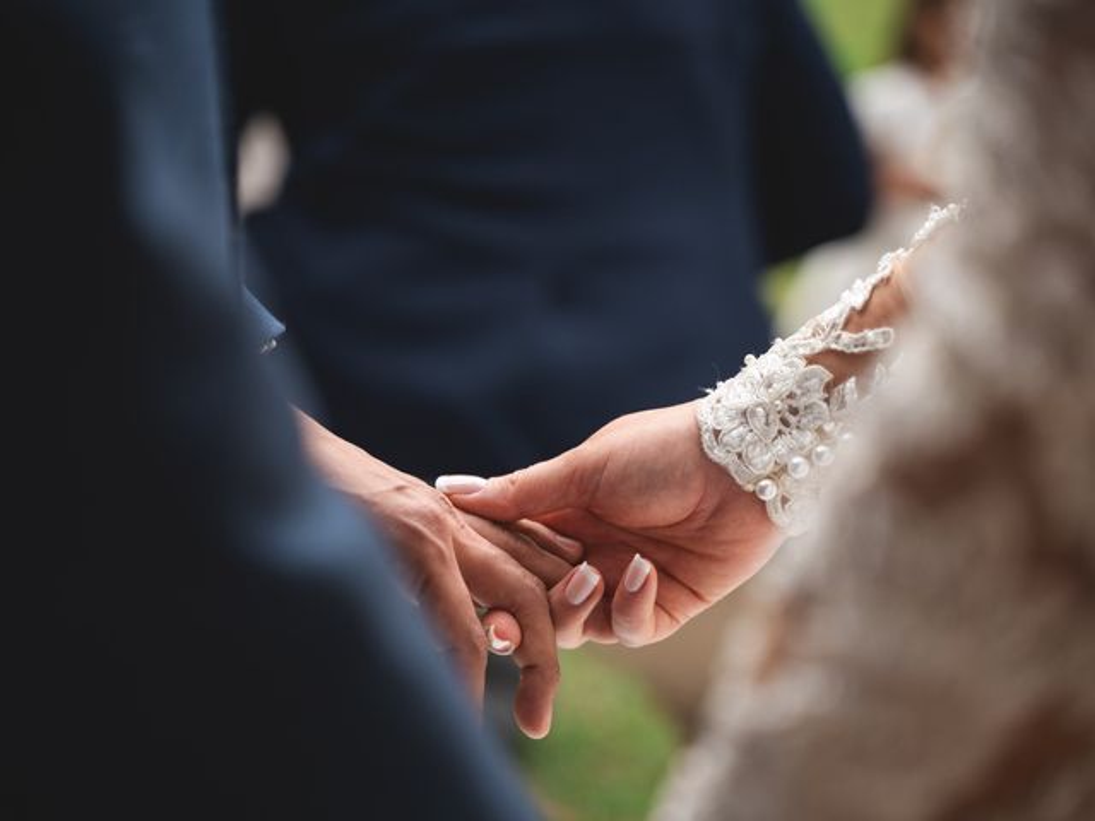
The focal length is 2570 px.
(1) What is the distance between the camera and the white lace cuff (cm)? Return JSON.
Solution: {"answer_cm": 95.0}
